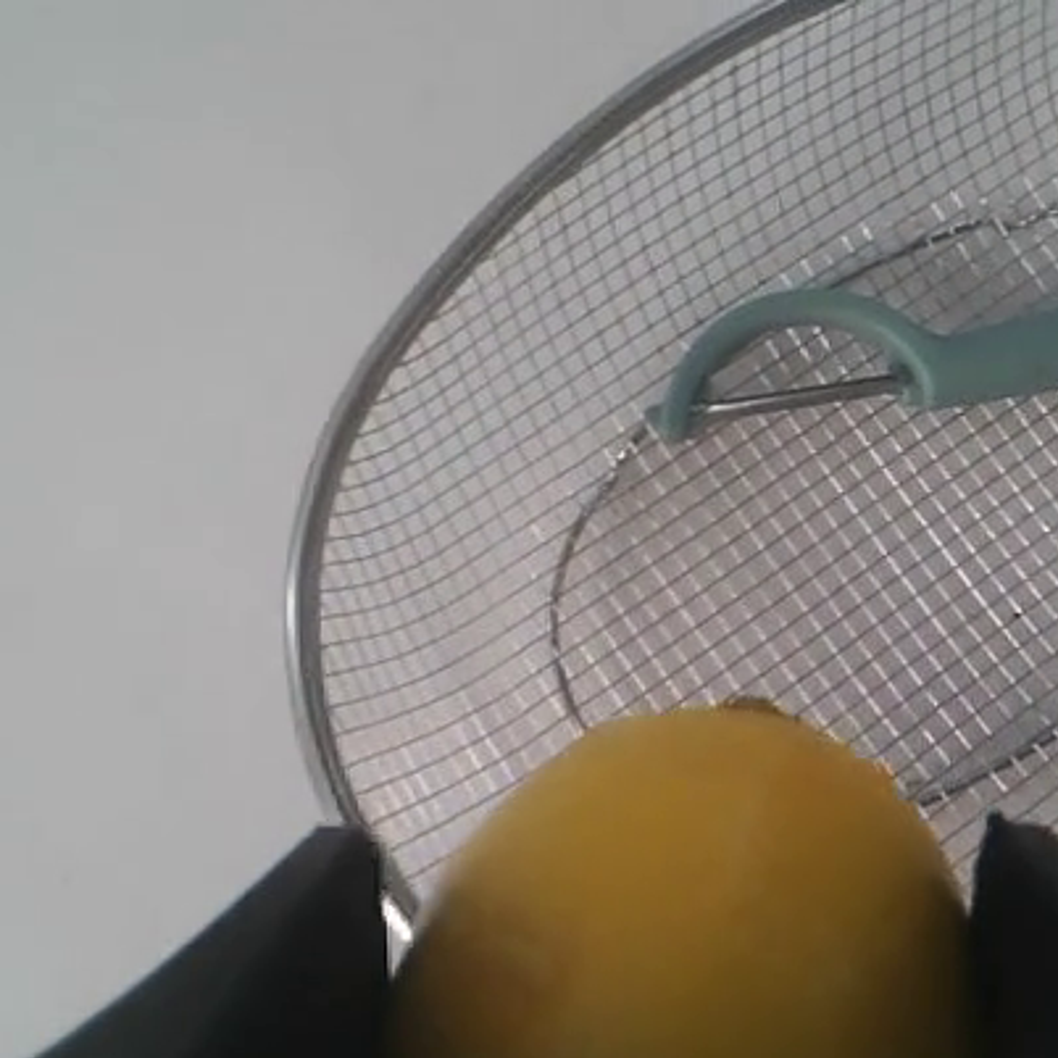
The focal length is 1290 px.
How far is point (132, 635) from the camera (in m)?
0.317
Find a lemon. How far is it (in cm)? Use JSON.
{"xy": [680, 1038], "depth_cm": 9.5}
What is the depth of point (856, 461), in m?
0.326
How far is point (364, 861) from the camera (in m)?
0.108
